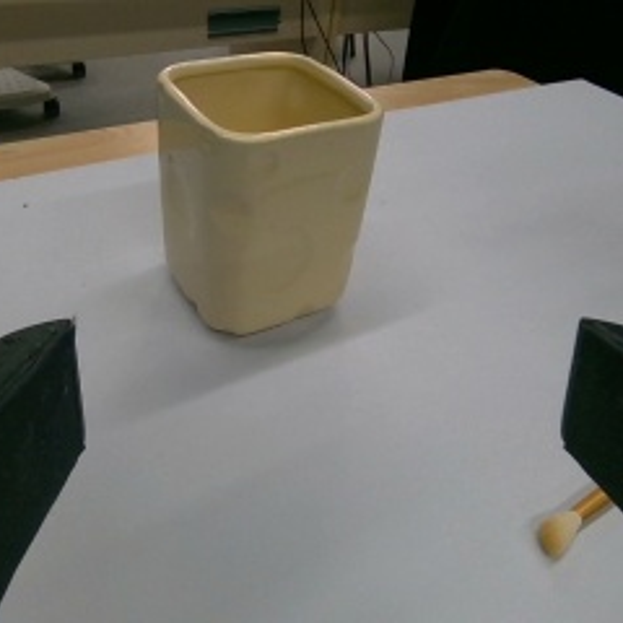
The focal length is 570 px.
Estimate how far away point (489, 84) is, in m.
0.640
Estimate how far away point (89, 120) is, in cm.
176.2
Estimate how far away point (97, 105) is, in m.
1.851
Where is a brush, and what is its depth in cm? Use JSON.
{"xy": [559, 530], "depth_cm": 21.2}
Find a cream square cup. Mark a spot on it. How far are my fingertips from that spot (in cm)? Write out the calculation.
Where the fingertips would meet: at (310, 349), depth ≈ 11.4 cm
Cream square cup: at (247, 172), depth ≈ 21.5 cm
Forward = object depth - fingertip depth = 21.5 - 11.4 = 10.1 cm
Right of the fingertips ≈ -1.5 cm
Down from the fingertips ≈ -6.1 cm
Distance = sqrt(forward^2 + right^2 + down^2) = sqrt(10.1^2 + (-1.5)^2 + (-6.1)^2) = 11.9 cm
